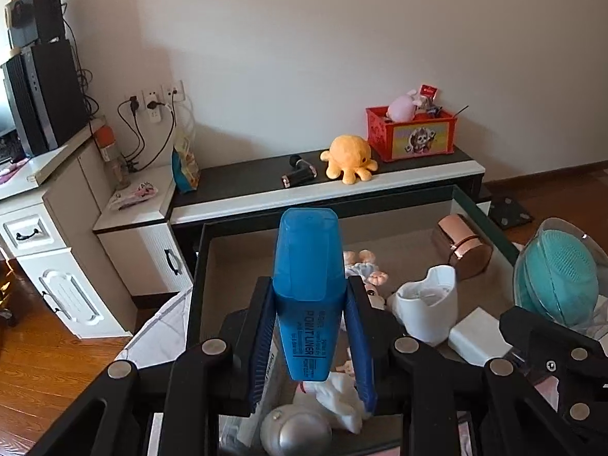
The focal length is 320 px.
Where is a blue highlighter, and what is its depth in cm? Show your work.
Pixel: (309, 282)
Opposite edges: (274, 295), (346, 295)
Span in pixels = 346 − 274 = 72 px
Actual span ≈ 2.4 cm
Distance = focal length × actual span / span in pixels = 320 × 2.4 / 72 = 10.7 cm
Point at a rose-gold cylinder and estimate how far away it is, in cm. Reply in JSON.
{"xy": [461, 246], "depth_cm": 27.1}
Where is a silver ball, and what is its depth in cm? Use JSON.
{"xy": [296, 435], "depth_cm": 14.6}
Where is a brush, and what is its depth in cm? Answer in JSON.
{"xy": [564, 275], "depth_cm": 10.3}
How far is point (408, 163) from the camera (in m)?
1.166
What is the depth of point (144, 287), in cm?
110.1
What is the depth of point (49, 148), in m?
0.798
